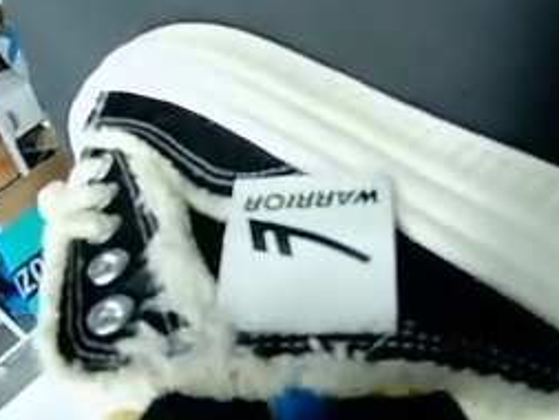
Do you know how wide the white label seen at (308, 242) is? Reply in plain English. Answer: I'd estimate 0.036m.
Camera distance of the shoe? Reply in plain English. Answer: It's 0.080m away.
